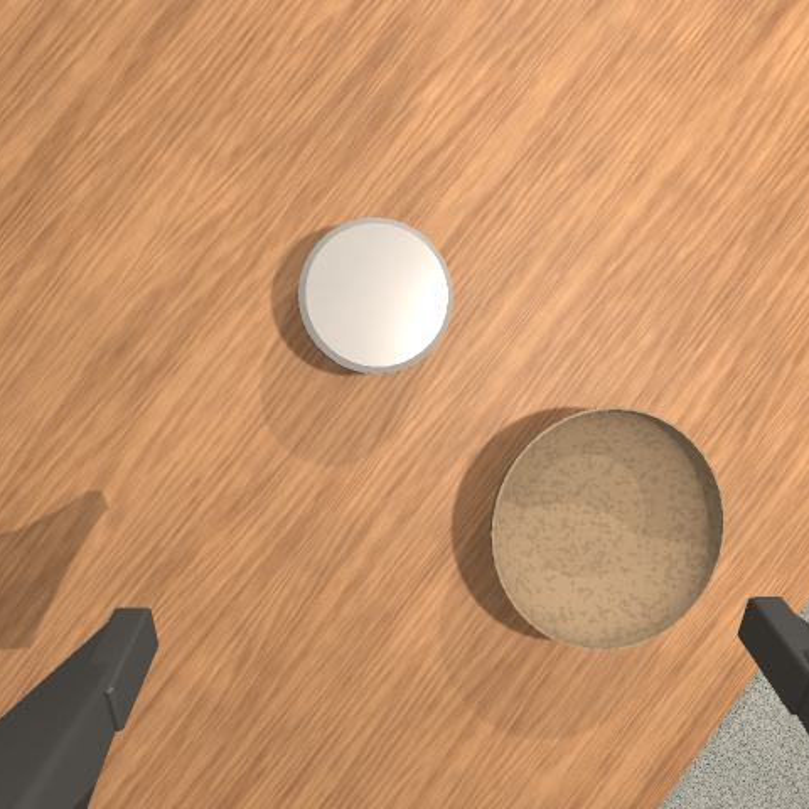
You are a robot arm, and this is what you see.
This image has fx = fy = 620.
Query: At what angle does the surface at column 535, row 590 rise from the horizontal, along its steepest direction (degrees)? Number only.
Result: 40
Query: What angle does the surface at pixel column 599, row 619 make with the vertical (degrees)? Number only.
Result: 43
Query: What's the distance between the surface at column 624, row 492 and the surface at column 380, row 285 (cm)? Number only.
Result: 20.4
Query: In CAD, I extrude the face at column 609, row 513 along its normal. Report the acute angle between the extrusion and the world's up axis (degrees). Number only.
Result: 0
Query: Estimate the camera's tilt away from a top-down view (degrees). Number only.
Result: 8
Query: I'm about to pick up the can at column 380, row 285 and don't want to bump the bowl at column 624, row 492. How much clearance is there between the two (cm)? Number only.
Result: 7.5
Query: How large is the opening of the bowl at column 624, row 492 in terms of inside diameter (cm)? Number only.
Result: 14.0
